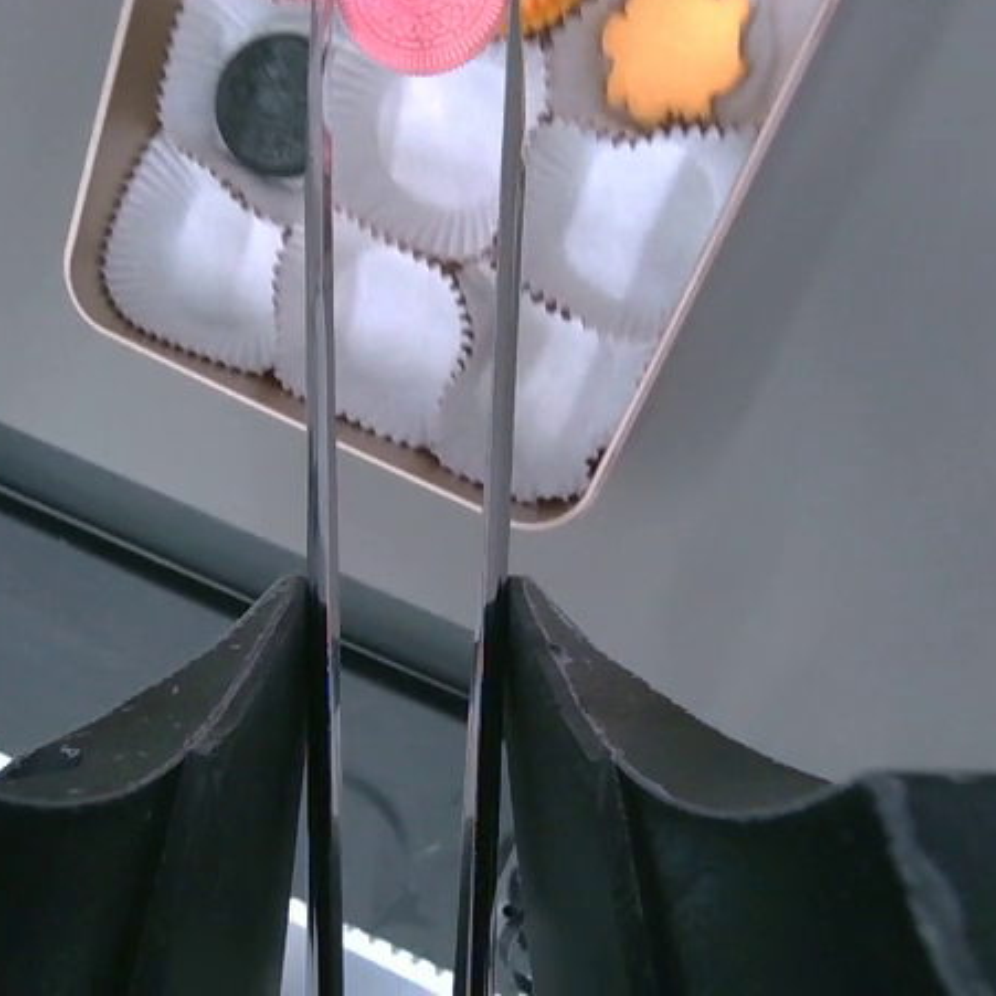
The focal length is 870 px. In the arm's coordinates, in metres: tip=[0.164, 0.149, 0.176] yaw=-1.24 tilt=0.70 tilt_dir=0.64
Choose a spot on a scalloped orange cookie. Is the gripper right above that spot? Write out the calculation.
Scalloped orange cookie: pixel (679, 47)
Spot straight below the gripper: (529, 440)
Gap right in the image ≈ 0.042 m
Gap up in the image ≈ 0.121 m
Image right, in the arm's axes = (cos(yaw), sin(yaw)) = (cos(-1.24), sin(-1.24)) = (0.325, -0.946)
Image up, in the arm's axes = (-sin(yaw), cos(yaw)) = (0.946, 0.325)
Move = gap right × image right + gap up × image up = 0.042 × (0.325, -0.946) + 0.121 × (0.946, 0.325) = (0.128, 0.000) m
Target = tip + move = (0.164, 0.149) + (0.128, 0.000) = (0.292, 0.149) m
Distance to move = √(0.128² + 0.000²) = 0.128 m
Lined up (within 0.02 m)? 0.128 ≥ 0.02, so no
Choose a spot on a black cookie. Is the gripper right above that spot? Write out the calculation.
Black cookie: pixel (261, 102)
Spot straight below the gripper: (529, 440)
Gap right in the image ≈ -0.093 m
Gap up in the image ≈ 0.112 m
Image right, in the arm's axes = (cos(yaw), sin(yaw)) = (cos(-1.24), sin(-1.24)) = (0.325, -0.946)
Image up, in the arm's axes = (-sin(yaw), cos(yaw)) = (0.946, 0.325)
Move = gap right × image right + gap up × image up = -0.093 × (0.325, -0.946) + 0.112 × (0.946, 0.325) = (0.076, 0.124) m
Target = tip + move = (0.164, 0.149) + (0.076, 0.124) = (0.240, 0.273) m
Distance to move = √(0.076² + 0.124²) = 0.145 m
Lined up (within 0.02 m)? 0.145 ≥ 0.02, so no
